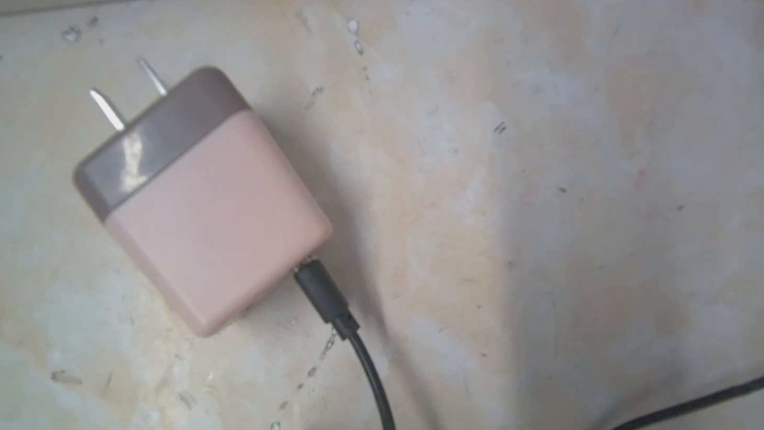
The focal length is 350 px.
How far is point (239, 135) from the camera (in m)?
0.077
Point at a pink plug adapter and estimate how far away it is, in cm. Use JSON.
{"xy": [192, 187], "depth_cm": 7.7}
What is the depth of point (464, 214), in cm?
10.9
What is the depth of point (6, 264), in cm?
10.2
